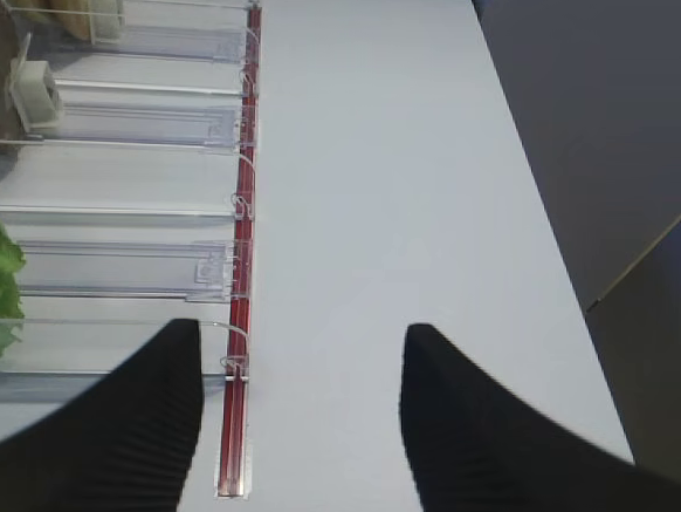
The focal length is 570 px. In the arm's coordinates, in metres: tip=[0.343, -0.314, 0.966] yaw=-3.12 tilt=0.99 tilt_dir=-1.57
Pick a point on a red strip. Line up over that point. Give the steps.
Red strip: pixel (234, 400)
Going straight down, the gripper lands at: (291, 505)
Offset right in the picture ≈ -0.030 m
Offset up in the picture ≈ 0.048 m
Picture right, in the arm's axes = (cos(yaw), sin(yaw)) = (cos(-3.12), sin(-3.12)) = (-1.000, -0.022)
Picture up, in the arm's axes = (-sin(yaw), cos(yaw)) = (0.022, -1.000)
Move = offset right * picture right + offset up * picture up = -0.030 * (-1.000, -0.022) + 0.048 * (0.022, -1.000) = (0.031, -0.047) m
Target = tip + move = (0.343, -0.314) + (0.031, -0.047) = (0.374, -0.361) m
Distance to move = sqrt(0.031^2 + (-0.047)^2) = 0.056 m
Lined up before moving (within 0.02 m)? 0.056 >= 0.02, so no
